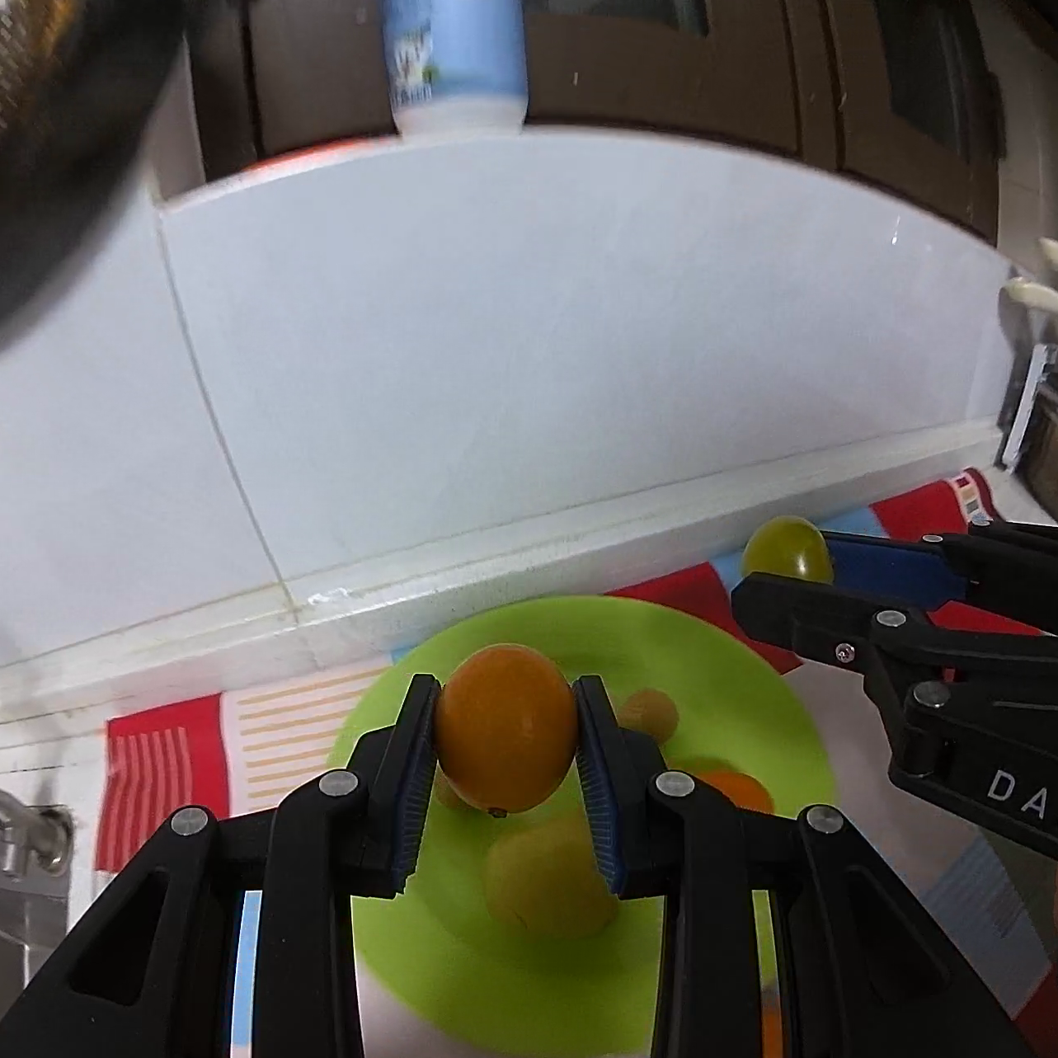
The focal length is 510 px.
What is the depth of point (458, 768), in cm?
9.2
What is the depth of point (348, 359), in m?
0.186
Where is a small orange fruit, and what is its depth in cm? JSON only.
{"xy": [504, 720], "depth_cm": 9.3}
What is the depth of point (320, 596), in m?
0.250
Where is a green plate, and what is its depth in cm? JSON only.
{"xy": [495, 988], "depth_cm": 13.3}
